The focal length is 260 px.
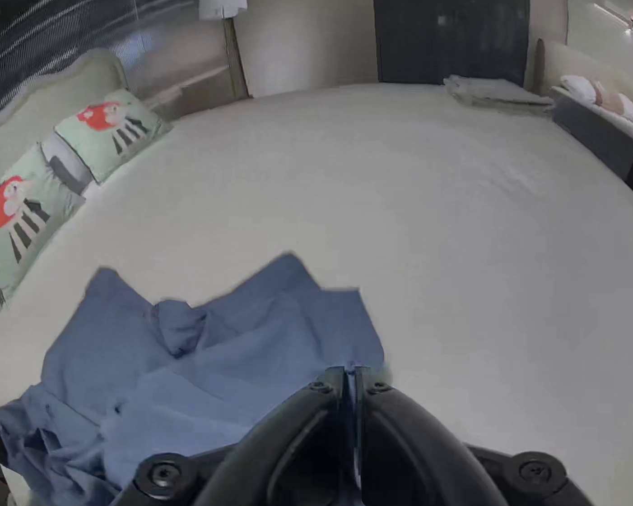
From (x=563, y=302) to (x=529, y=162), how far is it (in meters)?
0.285

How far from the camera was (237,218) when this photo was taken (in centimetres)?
30.9

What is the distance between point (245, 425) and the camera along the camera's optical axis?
12.7 centimetres

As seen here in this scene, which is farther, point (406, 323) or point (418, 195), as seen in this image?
point (418, 195)

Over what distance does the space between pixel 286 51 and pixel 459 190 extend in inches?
101.65

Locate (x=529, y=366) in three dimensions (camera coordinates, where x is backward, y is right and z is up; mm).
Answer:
(-124, 147, -80)

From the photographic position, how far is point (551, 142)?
0.355 metres

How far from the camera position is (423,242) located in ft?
0.739

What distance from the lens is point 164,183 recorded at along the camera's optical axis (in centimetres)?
46.8

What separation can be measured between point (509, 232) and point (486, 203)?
0.053 m

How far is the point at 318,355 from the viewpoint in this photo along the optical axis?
149 mm

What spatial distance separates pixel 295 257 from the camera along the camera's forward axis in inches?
9.22

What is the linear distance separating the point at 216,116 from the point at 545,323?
43.25 inches

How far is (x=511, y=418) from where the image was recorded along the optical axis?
4.20 inches

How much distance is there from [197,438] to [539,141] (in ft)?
2.225

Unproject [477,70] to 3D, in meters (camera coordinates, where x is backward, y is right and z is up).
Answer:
(-1.658, 1.408, 1.737)

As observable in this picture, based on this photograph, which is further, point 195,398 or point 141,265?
point 141,265

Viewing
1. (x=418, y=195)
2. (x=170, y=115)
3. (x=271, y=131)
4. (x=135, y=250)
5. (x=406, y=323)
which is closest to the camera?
(x=406, y=323)

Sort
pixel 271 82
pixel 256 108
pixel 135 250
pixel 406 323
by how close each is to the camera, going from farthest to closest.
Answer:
pixel 271 82
pixel 256 108
pixel 135 250
pixel 406 323

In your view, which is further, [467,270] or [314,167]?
[314,167]

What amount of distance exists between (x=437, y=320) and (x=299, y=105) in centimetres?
73.9

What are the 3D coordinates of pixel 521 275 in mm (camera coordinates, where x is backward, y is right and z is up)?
(-175, 178, -19)

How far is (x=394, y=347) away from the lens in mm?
164
